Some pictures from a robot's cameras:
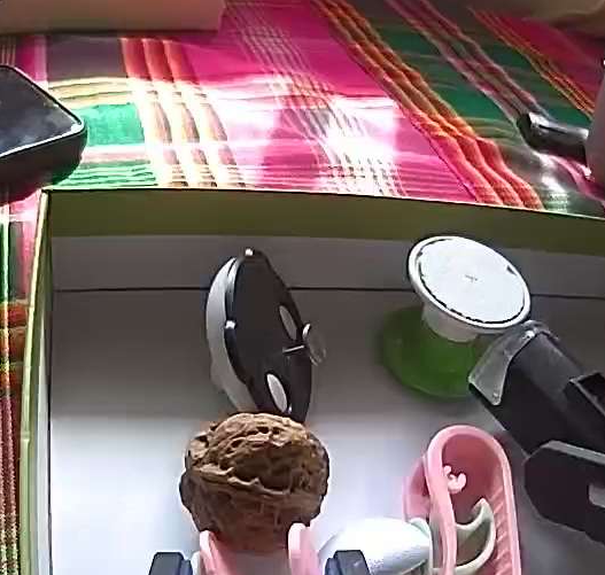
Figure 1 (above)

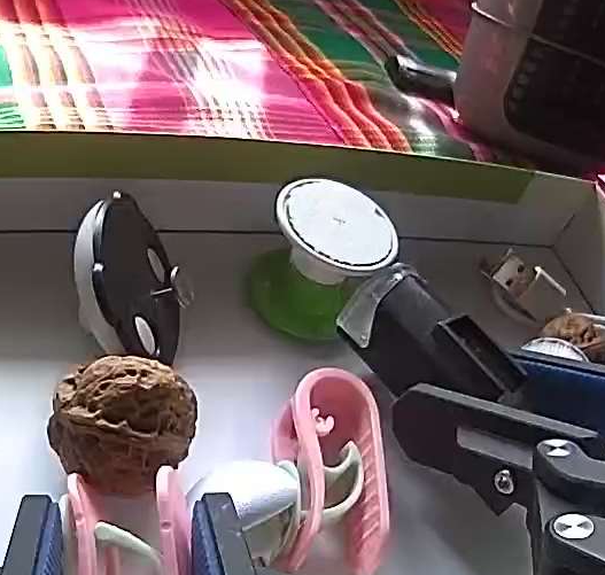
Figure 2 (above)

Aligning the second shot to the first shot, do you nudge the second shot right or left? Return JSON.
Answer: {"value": "right"}
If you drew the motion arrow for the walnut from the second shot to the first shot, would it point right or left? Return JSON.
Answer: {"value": "right"}
